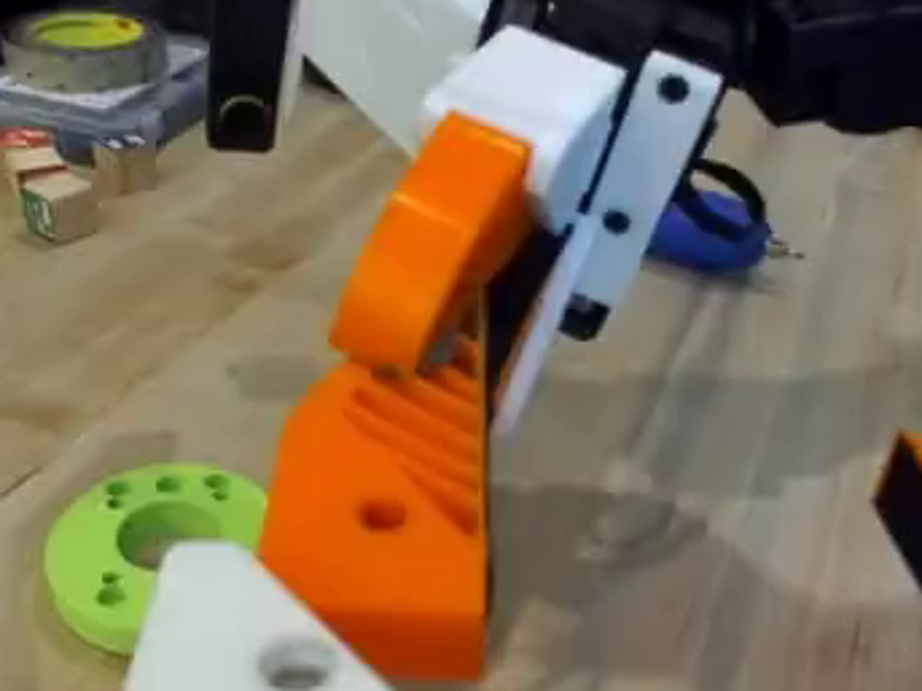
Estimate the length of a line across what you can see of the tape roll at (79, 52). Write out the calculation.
Physical size ≈ 10.8 cm
Opposite edges: (4, 51), (165, 51)
Size in the image = 165 − 4 = 161 px
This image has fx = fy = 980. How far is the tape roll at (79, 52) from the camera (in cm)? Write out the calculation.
Distance from the camera = focal length × physical size / size in the image = 980 × 10.8 / 161 = 65.7 cm
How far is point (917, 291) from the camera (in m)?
0.616
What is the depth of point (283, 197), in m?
0.650
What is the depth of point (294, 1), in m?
0.325
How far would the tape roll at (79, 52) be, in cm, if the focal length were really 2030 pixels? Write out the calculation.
Distance from the camera = focal length × physical size / size in the image = 2030 × 10.8 / 161 = 136.2 cm
